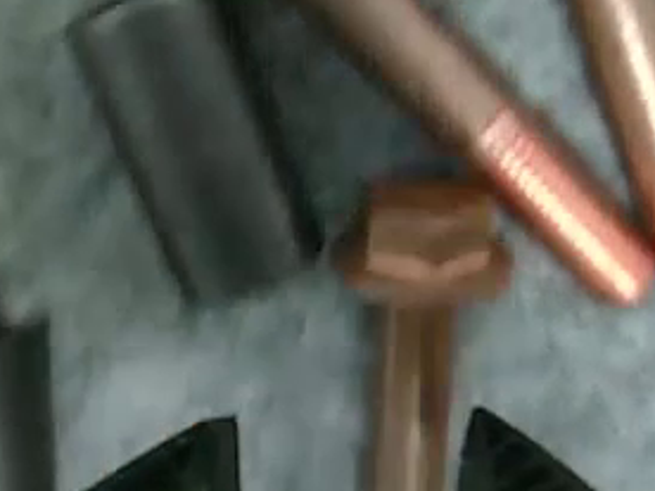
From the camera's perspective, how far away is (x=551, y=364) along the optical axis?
140 mm

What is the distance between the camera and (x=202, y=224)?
4.64 inches

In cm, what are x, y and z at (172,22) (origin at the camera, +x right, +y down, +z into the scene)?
(-1.6, -2.3, 11.1)

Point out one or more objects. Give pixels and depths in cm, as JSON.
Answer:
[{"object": "dark sleeve", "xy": [200, 129], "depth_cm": 11.5}]

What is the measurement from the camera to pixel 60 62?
127 millimetres

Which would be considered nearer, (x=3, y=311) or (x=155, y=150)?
(x=155, y=150)

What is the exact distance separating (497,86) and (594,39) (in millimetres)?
11

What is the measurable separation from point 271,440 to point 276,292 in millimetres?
21

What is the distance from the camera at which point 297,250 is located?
0.394ft

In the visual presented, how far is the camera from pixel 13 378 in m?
0.126

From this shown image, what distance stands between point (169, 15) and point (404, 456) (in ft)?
0.202

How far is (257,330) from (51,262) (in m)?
0.028

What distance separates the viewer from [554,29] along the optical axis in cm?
12.6

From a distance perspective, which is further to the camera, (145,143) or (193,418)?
(193,418)

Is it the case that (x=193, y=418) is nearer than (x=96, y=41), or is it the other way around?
(x=96, y=41)

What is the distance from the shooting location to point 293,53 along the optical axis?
126 millimetres

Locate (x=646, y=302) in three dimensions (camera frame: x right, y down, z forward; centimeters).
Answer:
(4.1, 0.7, 13.8)

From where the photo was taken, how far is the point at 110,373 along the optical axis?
0.141 m
